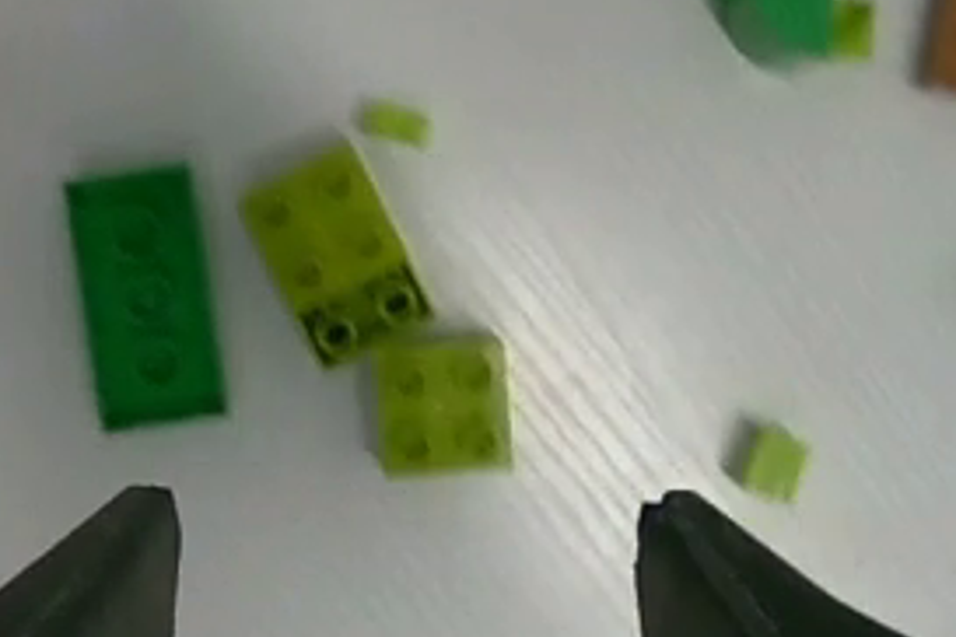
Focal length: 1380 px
### Tell me the distance between the camera and the big green lego at column 138, row 239. Round it. Tell me briefly.
34 centimeters, roughly.

### How far does the big green lego at column 138, row 239 extend at its longest? Round it. Tell me briefly.
About 6 centimeters.

### Grasp planning: width of the big green lego at column 138, row 239? Round it. Tell me briefly.
Best guess: 3 centimeters.

